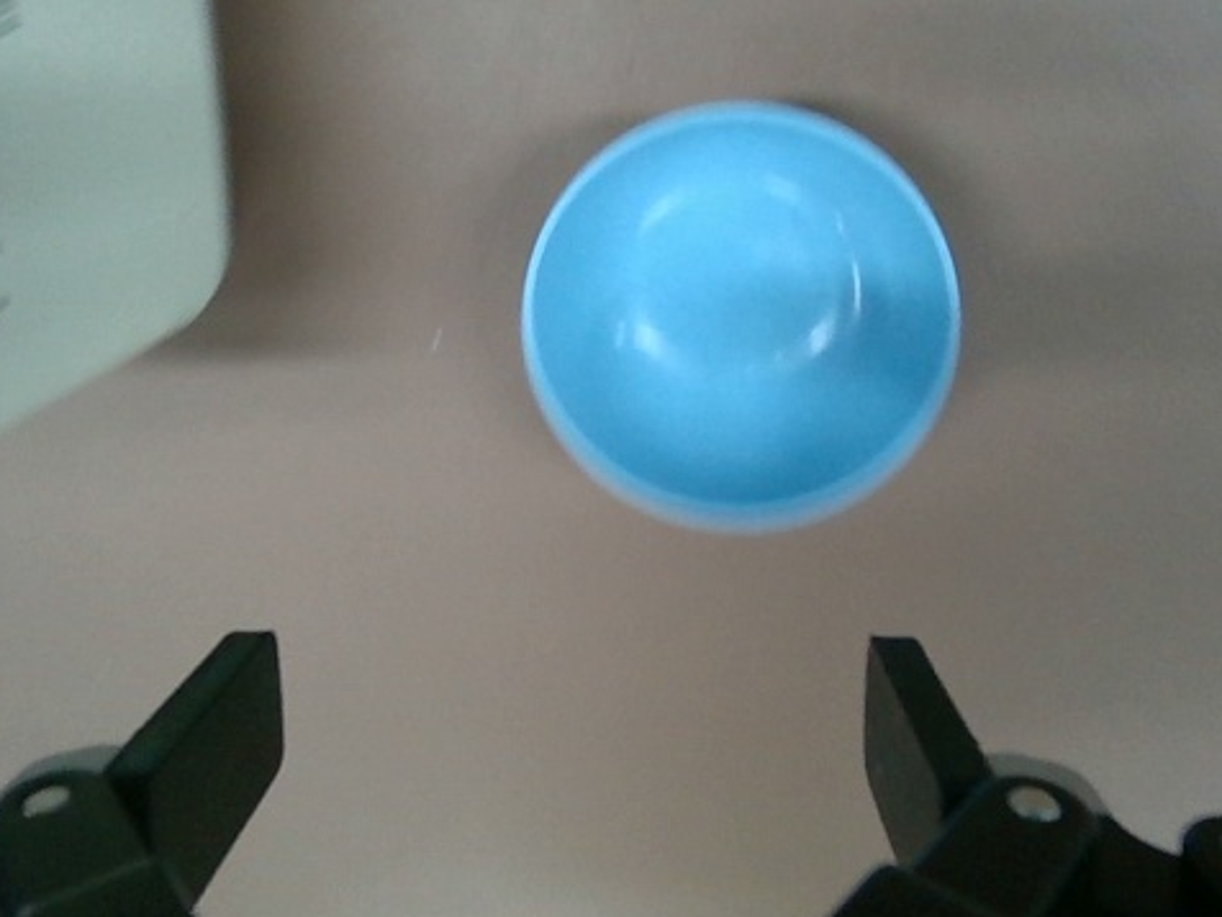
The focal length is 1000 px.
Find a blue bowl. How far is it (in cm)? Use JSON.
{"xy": [743, 314], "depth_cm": 34.5}
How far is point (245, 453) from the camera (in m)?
0.392
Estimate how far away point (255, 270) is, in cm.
36.9
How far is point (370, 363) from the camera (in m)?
0.376
